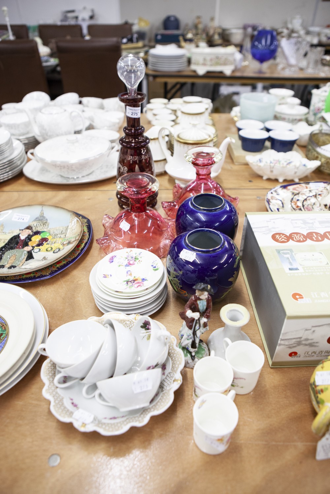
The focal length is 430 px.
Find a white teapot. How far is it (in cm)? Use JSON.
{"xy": [183, 147], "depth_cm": 119.7}
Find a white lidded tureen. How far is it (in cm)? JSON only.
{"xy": [72, 153], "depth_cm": 125.3}
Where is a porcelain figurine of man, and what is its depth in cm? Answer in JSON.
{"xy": [195, 323], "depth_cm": 75.8}
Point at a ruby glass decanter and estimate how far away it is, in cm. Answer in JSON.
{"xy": [134, 128], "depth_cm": 109.3}
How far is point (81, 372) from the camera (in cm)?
72.7
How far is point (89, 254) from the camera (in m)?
1.044
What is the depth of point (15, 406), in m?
0.756
